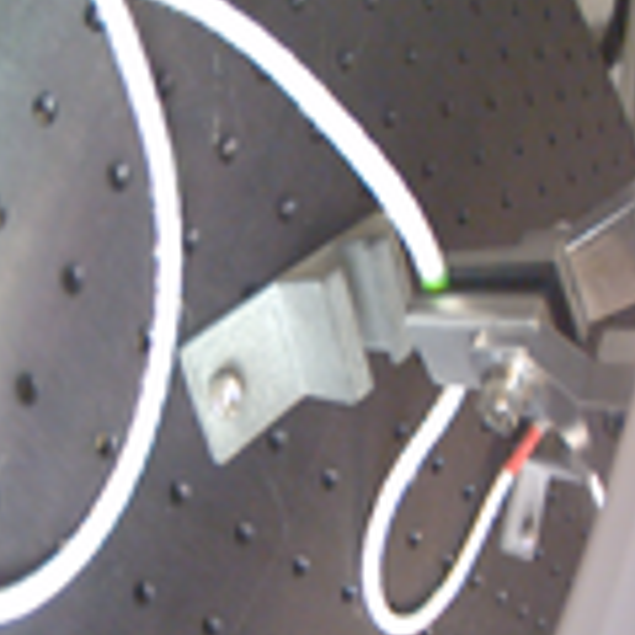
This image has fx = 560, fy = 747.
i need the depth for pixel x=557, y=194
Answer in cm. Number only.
27.7
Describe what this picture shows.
A white cable loops over a dark perforated board and passes through a metal fixture, with a bent metal bracket screwed to the board beside it.
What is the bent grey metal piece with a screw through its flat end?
It is a metal bracket.
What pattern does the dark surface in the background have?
It has a regular grid of small round holes.
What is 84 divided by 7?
12
